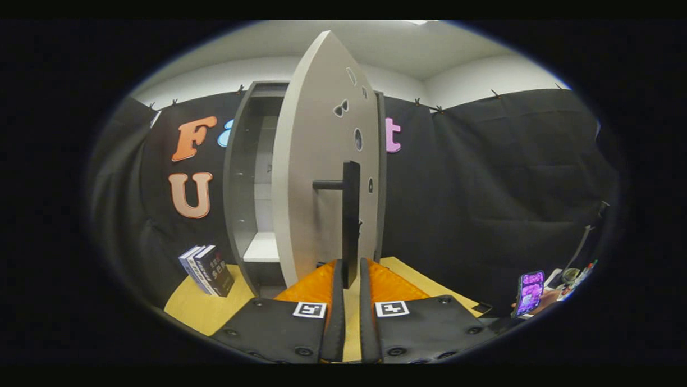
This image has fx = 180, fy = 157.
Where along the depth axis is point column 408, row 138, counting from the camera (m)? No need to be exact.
Close to 0.99 meters.
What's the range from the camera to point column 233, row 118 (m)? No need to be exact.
Its depth is about 0.80 meters.
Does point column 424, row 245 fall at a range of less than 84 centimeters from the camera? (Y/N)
N
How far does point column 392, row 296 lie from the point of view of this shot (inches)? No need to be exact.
About 3 inches.
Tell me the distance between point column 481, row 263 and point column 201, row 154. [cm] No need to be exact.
I get 168 centimeters.
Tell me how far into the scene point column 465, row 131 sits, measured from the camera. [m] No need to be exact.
I'd estimate 0.89 meters.
